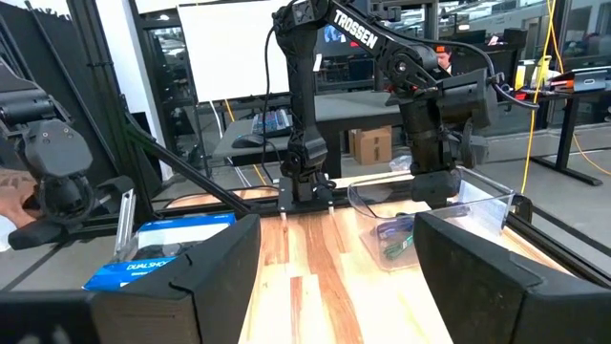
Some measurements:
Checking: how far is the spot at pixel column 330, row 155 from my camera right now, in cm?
approximately 103.1 cm
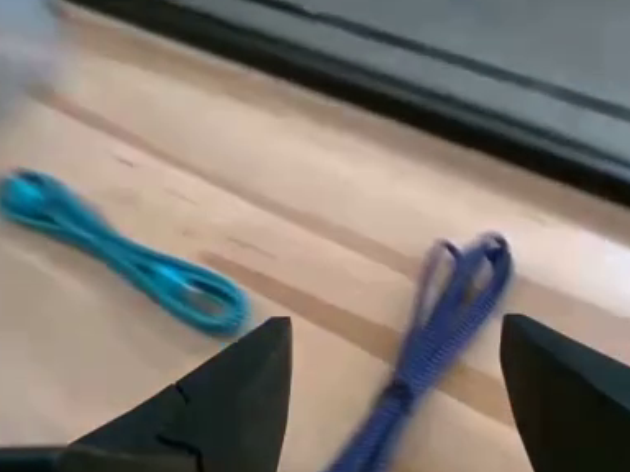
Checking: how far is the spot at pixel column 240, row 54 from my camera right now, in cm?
approximately 37.8 cm
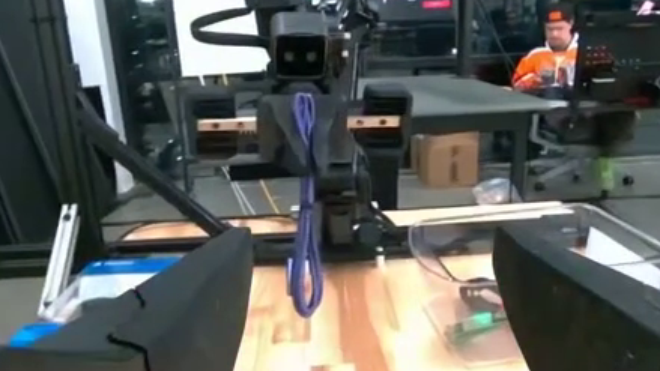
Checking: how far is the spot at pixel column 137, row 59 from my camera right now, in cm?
approximately 350.1 cm
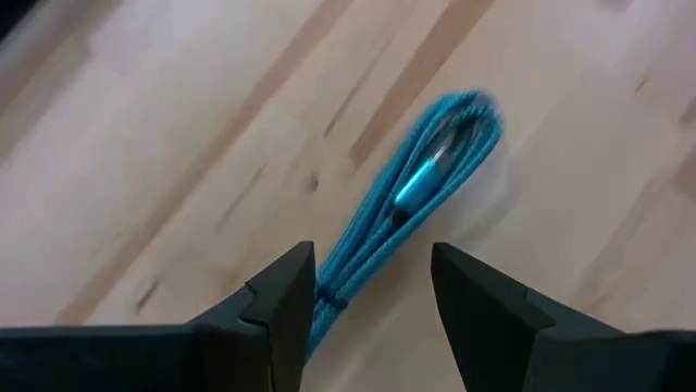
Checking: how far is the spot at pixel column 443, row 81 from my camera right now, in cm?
approximately 13.6 cm
